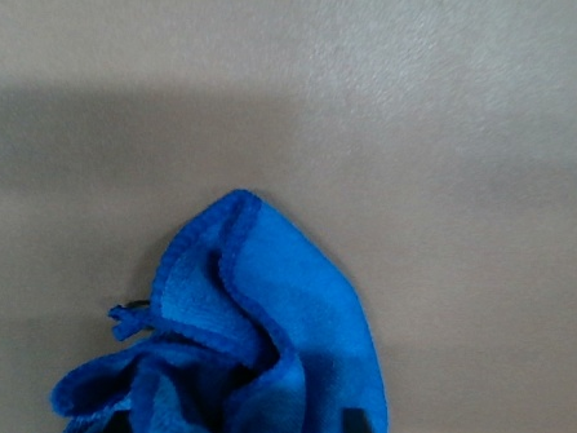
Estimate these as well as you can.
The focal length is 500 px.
Q1. Estimate depth: pixel (26, 60). Roughly is fine.
A1. 154 mm.

Q2. Find the cloth. Give the pixel, then the depth in millimeters. (Use 'none' if it's out of view.)
A2. (244, 348), 150 mm

Q3. How far back from the lens is pixel (374, 32)? Roughly is fine.
A3. 160 mm.

